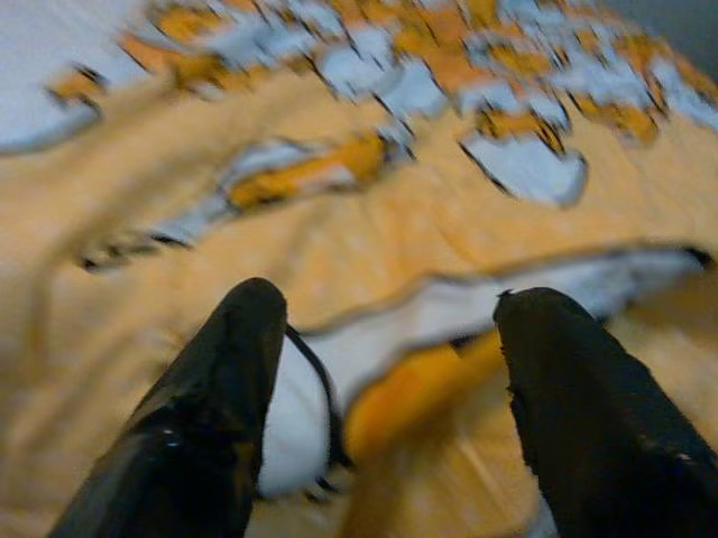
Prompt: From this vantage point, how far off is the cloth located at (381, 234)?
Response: 298 mm.

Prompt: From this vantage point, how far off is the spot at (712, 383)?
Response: 305 mm.

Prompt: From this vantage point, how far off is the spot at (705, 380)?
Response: 304 mm.

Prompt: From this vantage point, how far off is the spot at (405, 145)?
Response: 413 mm.

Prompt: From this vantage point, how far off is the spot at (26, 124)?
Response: 357 mm.

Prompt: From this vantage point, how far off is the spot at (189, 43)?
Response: 497 mm.

